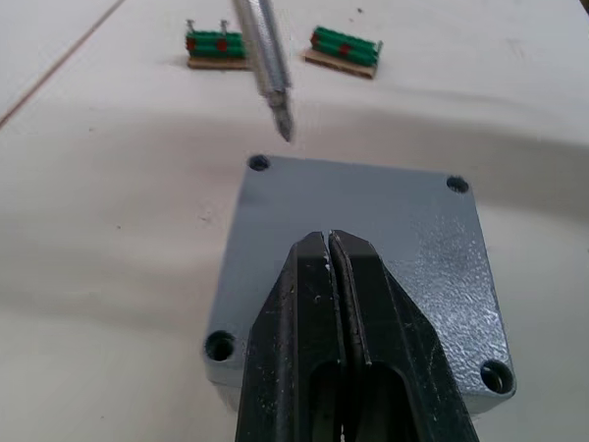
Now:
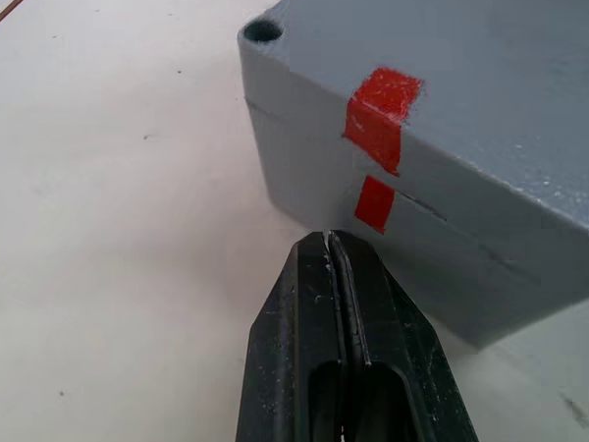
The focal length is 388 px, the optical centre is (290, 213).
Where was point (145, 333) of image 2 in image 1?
out of view
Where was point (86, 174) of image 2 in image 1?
[49, 332]
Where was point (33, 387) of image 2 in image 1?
out of view
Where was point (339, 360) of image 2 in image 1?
on the gripper
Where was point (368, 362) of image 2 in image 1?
on the gripper
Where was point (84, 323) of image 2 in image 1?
out of view
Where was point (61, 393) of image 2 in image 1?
out of view
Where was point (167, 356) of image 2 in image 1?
out of view
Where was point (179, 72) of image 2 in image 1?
[130, 229]
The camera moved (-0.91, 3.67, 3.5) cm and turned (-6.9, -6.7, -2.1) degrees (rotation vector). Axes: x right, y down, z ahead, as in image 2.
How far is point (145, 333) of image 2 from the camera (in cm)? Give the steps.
In image 1: out of view, so can't triangulate
Depth ≈ 9.8 cm
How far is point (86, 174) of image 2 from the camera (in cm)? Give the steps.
In image 1: (49, 332)
Lens distortion: small
Corrected for the turn = (49, 332) rotated by (6.9, 6.7, 2.1) degrees = (110, 270)
Disparity in y = 270 − 174 = 96 px
Pixels from centre = 270 − 213 = 57 px
Depth = (focal length × move down − pixels from centre × move ahead) ÷ disparity = (388 × 3.67 − 57 × 3.5) ÷ 96 = (1423.96 − 199.5) ÷ 96 = 1224.46 ÷ 96 = 12.8 cm
